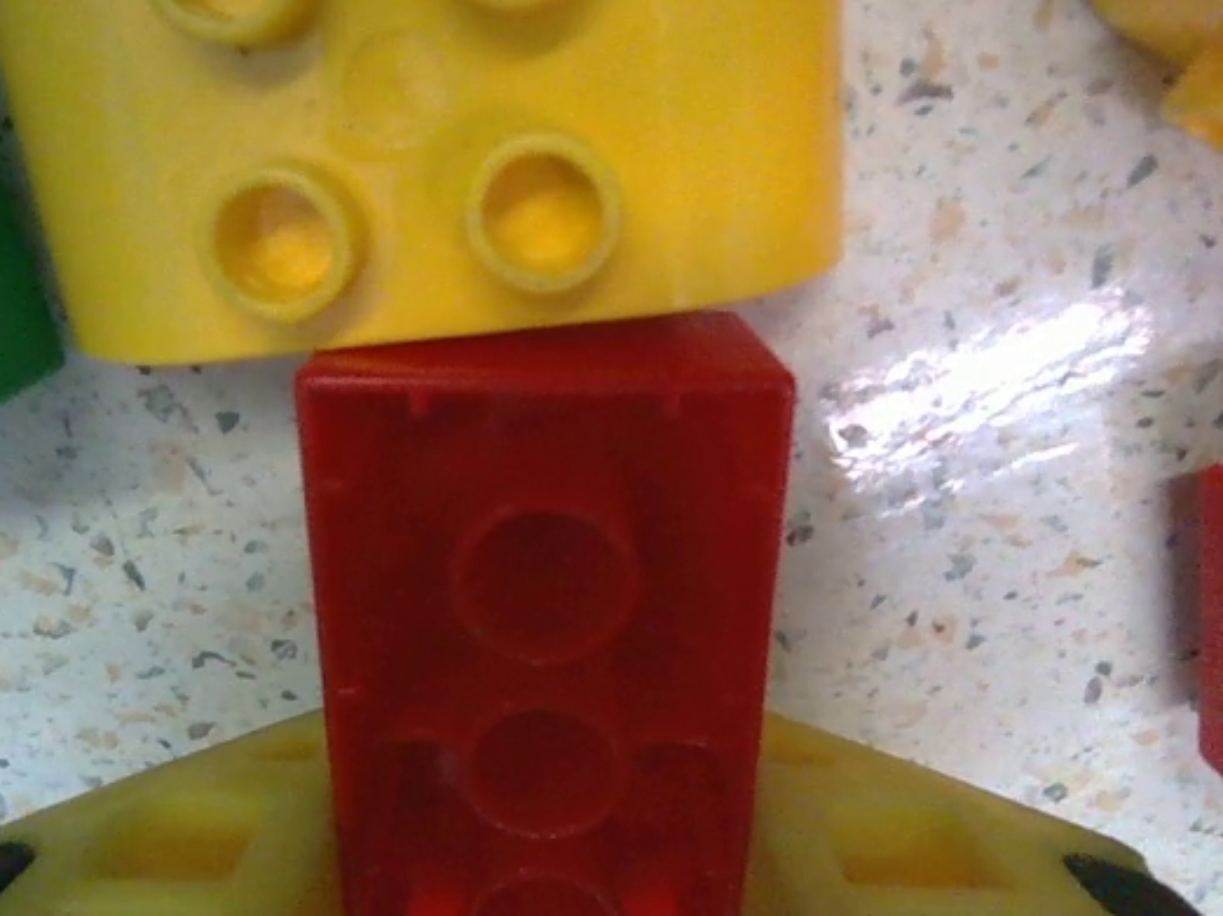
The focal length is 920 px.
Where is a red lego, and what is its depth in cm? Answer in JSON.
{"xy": [547, 509], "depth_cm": 5.8}
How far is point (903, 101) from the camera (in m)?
0.07
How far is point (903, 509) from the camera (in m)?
0.09
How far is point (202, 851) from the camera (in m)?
0.07
